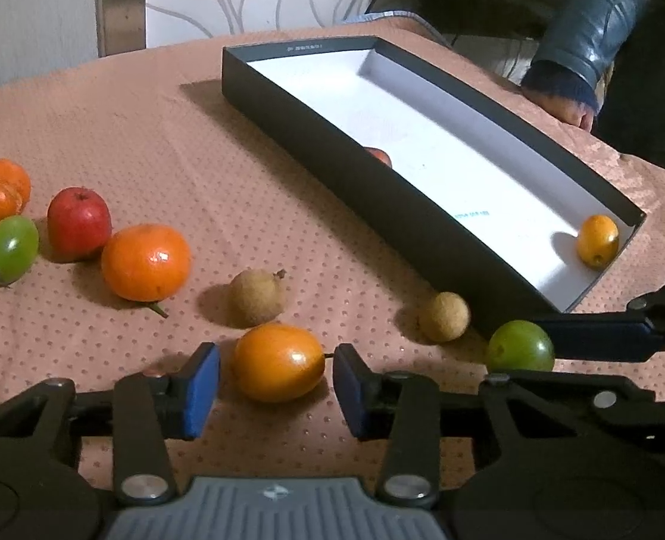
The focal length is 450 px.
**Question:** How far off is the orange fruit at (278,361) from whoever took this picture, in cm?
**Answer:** 15.6 centimetres

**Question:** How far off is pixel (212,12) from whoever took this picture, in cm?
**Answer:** 53.6 centimetres

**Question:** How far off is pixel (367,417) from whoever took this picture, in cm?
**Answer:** 11.1 centimetres

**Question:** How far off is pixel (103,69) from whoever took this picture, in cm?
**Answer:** 35.3 centimetres

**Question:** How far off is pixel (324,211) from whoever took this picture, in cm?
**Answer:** 25.7 centimetres

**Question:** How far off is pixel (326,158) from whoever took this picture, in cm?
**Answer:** 26.2 centimetres

